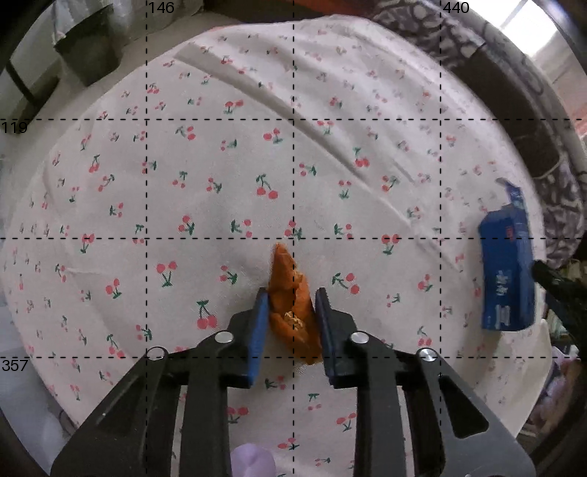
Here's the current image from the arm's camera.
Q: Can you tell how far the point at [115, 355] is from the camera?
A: about 9.5 centimeters
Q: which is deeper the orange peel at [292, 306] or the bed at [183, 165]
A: the bed
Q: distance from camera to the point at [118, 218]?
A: about 11.4 centimeters
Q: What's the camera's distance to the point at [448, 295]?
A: about 13.8 centimeters
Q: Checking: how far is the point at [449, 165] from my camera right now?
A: about 16.4 centimeters
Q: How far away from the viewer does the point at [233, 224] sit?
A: about 12.6 centimeters
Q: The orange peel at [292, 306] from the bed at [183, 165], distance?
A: about 10.9 centimeters
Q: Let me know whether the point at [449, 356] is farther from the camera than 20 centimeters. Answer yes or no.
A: no
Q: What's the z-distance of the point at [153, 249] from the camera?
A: about 11.5 centimeters
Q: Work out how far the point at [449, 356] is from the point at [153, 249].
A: about 22.1 centimeters
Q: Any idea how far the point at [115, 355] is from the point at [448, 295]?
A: about 23.3 centimeters
